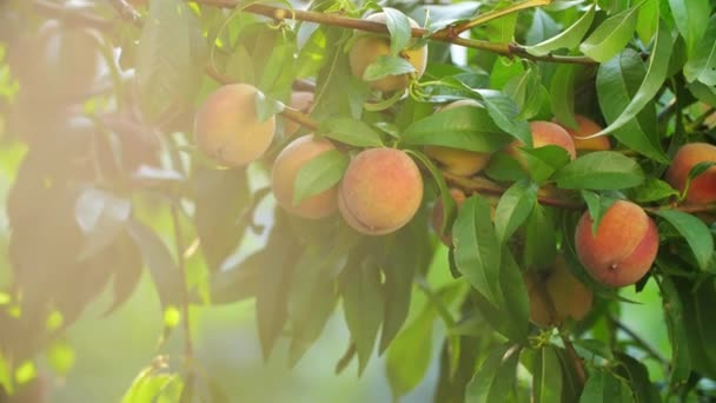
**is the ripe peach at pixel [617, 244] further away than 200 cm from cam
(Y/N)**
N

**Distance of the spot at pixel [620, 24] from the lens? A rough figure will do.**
roughly 121 cm

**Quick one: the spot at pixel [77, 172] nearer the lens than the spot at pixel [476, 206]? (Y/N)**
N

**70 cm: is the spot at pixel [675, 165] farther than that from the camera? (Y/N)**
Y

